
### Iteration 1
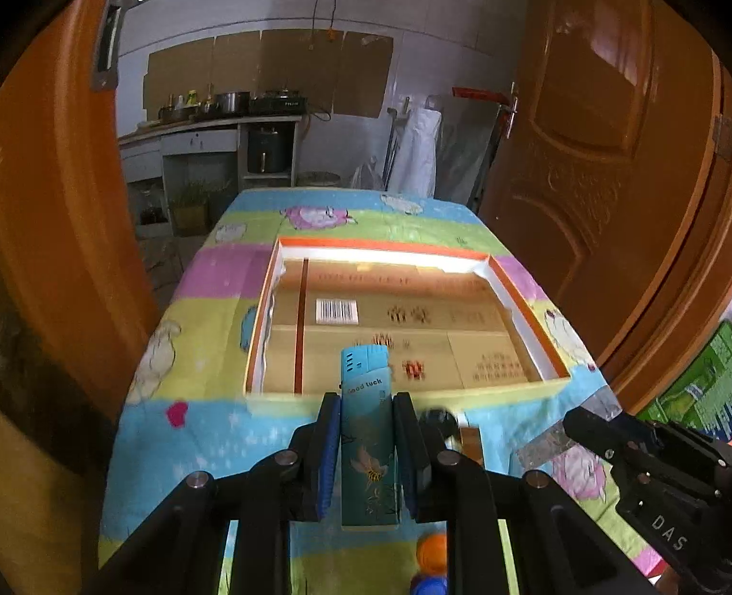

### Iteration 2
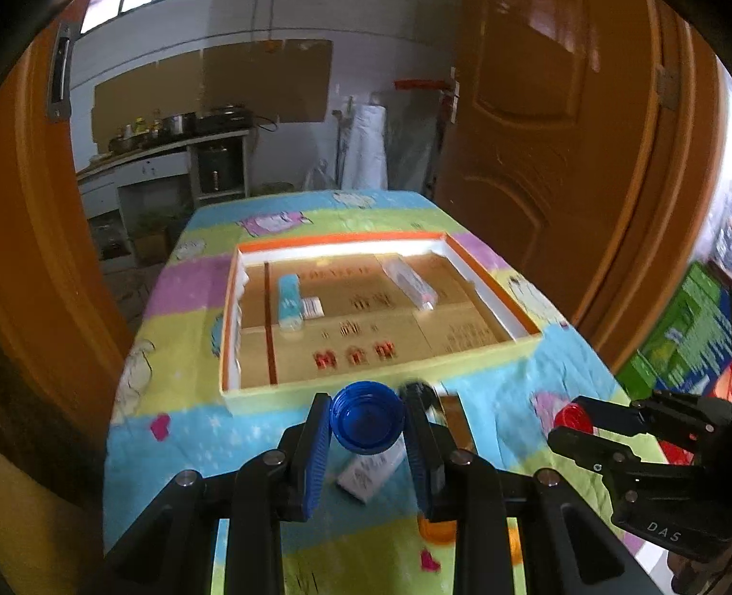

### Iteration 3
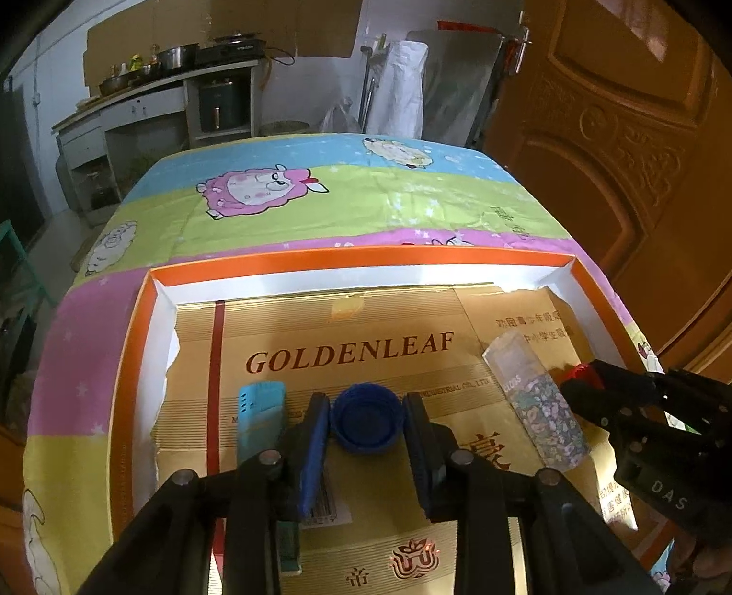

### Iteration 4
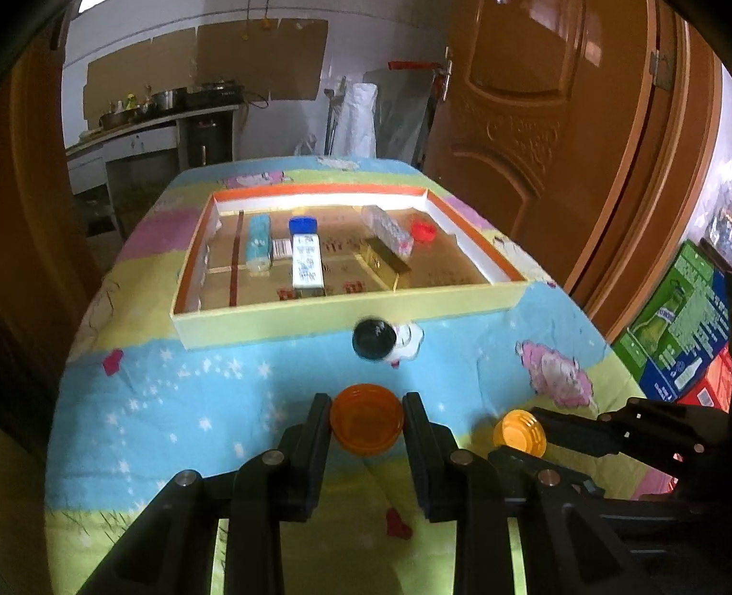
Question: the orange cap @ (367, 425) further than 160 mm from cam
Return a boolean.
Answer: False

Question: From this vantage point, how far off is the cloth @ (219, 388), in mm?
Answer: Approximately 161 mm.

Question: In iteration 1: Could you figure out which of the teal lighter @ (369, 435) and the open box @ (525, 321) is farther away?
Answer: The open box.

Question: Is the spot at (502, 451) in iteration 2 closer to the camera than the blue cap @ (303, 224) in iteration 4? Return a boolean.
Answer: True

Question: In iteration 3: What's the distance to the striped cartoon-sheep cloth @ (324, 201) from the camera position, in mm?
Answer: Approximately 246 mm.

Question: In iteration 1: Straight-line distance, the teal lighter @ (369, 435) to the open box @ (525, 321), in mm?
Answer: Approximately 286 mm.

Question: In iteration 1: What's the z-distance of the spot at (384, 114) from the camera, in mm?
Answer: Approximately 1799 mm.

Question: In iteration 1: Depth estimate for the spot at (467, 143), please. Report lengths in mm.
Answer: Approximately 1413 mm.

